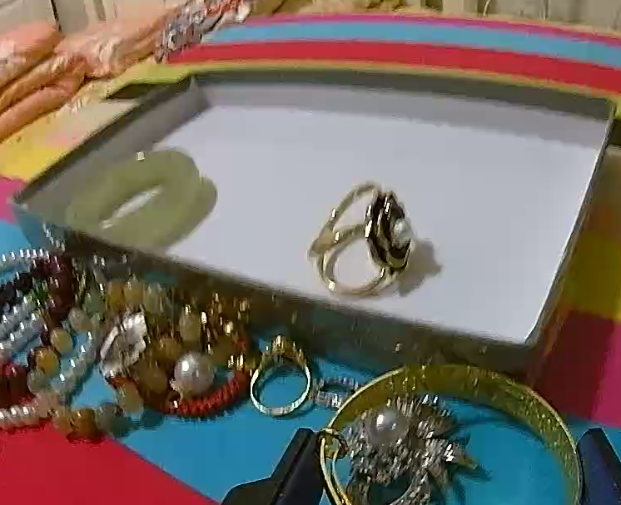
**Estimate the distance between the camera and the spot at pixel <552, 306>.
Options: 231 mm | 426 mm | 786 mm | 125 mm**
125 mm

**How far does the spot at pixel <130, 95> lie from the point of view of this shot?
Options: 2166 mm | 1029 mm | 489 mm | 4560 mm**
489 mm

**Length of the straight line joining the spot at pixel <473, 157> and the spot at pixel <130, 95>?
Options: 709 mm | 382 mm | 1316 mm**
382 mm

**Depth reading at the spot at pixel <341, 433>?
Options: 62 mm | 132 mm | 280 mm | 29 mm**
132 mm

